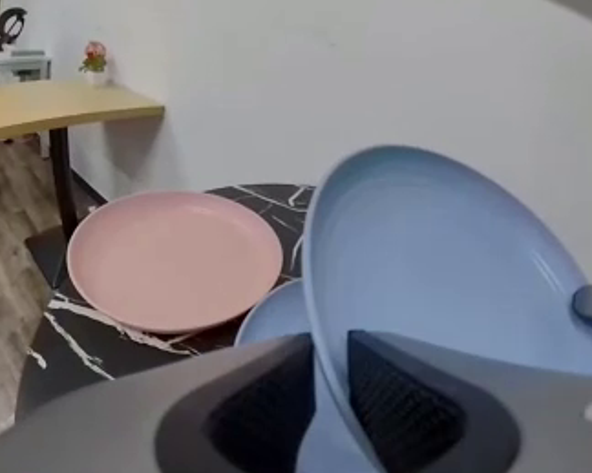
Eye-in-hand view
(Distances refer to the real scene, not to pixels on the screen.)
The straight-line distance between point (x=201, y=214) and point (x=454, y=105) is 56cm.
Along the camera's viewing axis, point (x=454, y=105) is 50cm out.
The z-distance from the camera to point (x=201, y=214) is 40cm.
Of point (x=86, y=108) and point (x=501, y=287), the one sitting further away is point (x=86, y=108).
